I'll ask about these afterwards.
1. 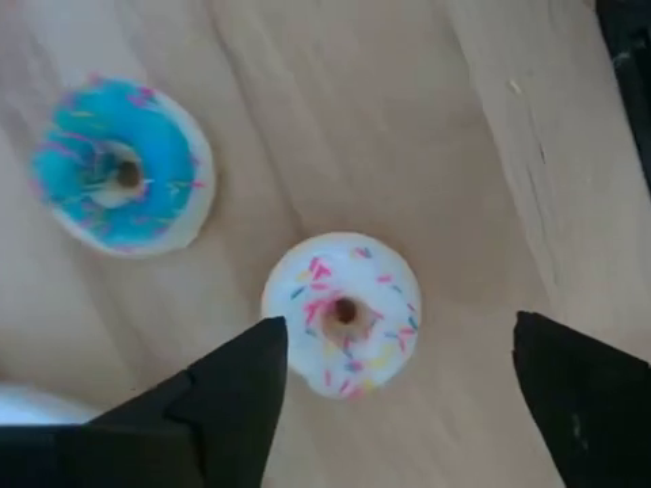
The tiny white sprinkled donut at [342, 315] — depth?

13.3 centimeters

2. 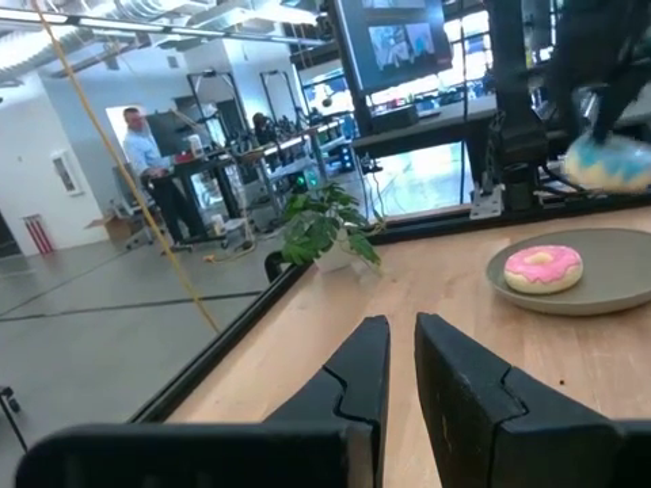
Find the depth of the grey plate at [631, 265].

45.2 centimeters

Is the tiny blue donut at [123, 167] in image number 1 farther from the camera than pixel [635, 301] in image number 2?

No

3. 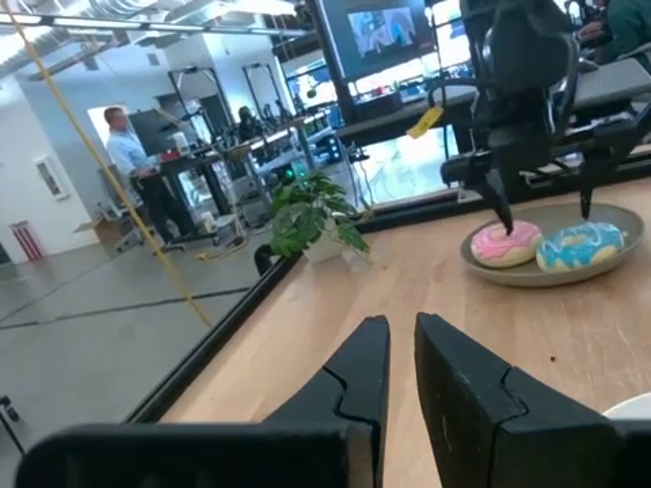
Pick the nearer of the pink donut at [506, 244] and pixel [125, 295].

The pink donut at [506, 244]

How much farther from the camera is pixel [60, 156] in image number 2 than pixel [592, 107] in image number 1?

500.4 centimeters

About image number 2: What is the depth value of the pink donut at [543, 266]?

45.6 centimeters

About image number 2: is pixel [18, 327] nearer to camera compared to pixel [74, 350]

No

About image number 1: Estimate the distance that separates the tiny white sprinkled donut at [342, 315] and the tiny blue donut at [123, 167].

7.8 centimeters

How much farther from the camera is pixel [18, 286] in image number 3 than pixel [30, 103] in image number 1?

449.4 centimeters

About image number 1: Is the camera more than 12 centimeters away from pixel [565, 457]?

No

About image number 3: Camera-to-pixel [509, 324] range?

38.9 centimeters

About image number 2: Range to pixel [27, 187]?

521.2 centimeters

